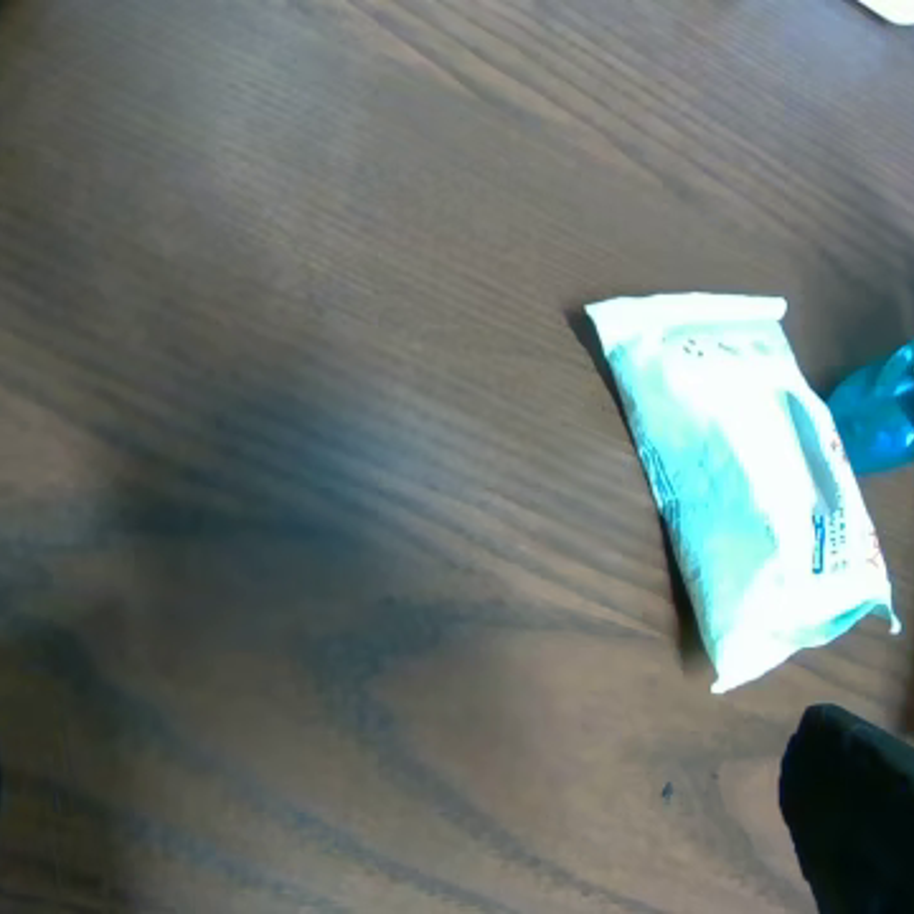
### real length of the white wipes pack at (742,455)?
11.2 cm.

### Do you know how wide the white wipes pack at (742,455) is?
5.7 cm.

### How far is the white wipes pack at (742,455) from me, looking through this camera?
23.8 cm.

